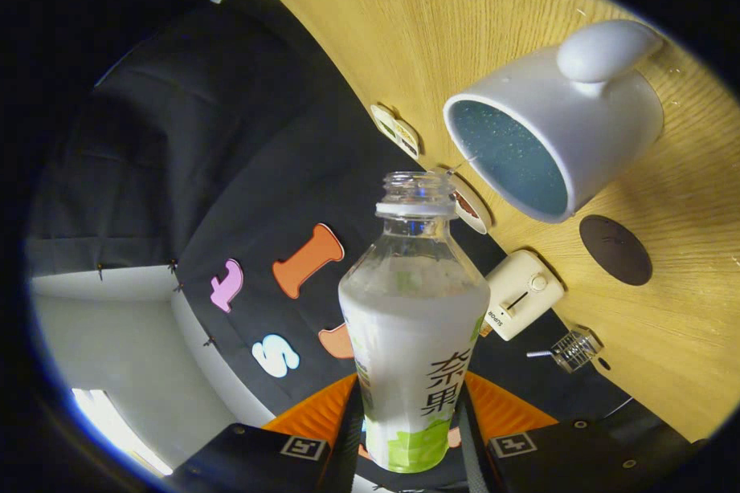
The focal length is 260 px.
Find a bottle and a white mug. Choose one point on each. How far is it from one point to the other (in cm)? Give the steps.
Bottle: at (411, 287), depth: about 8.7 cm
White mug: at (553, 120), depth: about 6.3 cm
Gap in the image plane: about 7.7 cm
Depth gap = 8.7 - 6.3 = 2.4 cm
Distance = sqrt(gap in the image plane^2 + depth gap^2) = sqrt(7.7^2 + 2.4^2) = 8.1 cm
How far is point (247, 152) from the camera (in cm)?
88.1
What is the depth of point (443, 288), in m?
0.087
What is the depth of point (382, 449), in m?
0.122
